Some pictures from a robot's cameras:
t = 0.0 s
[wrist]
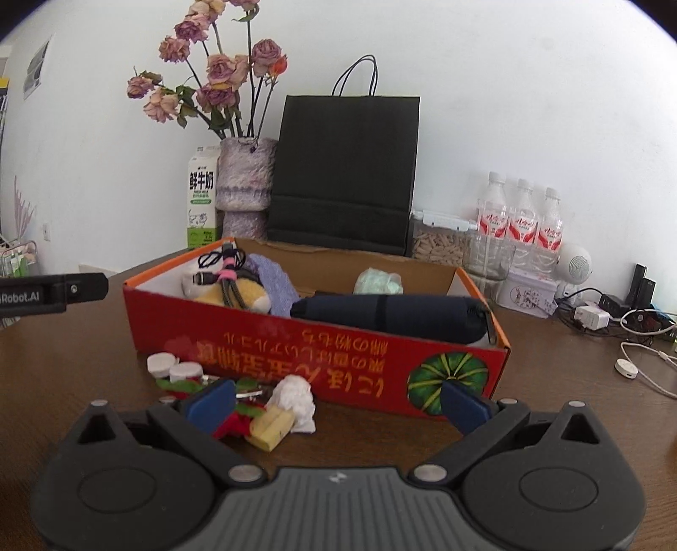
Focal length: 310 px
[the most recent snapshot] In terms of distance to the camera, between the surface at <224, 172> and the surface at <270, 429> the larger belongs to the surface at <224, 172>.
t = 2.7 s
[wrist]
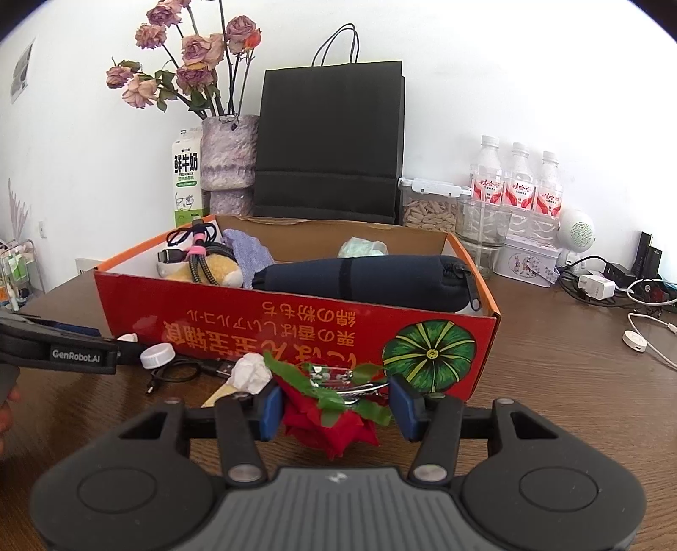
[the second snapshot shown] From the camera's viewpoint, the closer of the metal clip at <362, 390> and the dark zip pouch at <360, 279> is the metal clip.
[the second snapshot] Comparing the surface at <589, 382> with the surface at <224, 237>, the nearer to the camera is the surface at <589, 382>.
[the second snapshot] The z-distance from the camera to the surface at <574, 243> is 0.457 metres.
